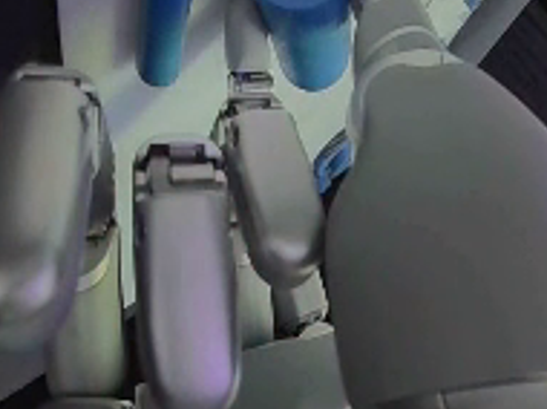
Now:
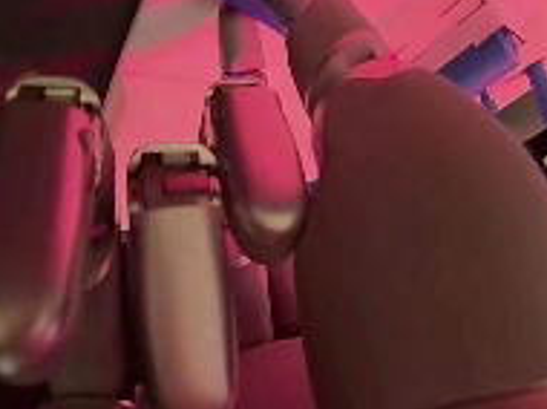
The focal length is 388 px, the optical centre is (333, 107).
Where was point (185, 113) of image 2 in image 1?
hidden
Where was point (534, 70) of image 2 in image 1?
out of view
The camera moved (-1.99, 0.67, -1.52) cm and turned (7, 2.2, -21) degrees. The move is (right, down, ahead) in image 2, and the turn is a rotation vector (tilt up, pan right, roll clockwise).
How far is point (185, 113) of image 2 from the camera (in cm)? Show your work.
Same point in image 1: hidden, so can't triangulate
Depth by eye ≈ 18.6 cm
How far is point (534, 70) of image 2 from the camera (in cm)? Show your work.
Same point in image 1: out of view, so can't triangulate
Depth by eye ≈ 28.8 cm
